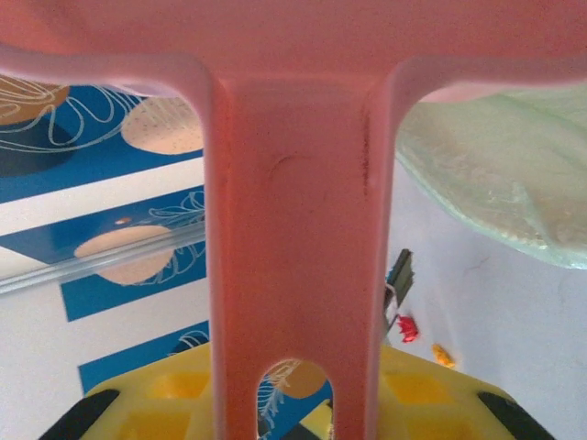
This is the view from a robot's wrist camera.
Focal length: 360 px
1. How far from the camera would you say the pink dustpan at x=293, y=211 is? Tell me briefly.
Around 6.1 centimeters.
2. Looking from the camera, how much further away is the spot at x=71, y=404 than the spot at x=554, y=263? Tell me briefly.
That's about 40.9 centimeters.
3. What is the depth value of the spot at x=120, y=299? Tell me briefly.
Depth: 91.0 centimeters.
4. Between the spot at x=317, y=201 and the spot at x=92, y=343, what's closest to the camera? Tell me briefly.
Pretty sure it's the spot at x=317, y=201.
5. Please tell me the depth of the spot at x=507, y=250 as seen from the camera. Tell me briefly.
It's about 48.4 centimeters away.
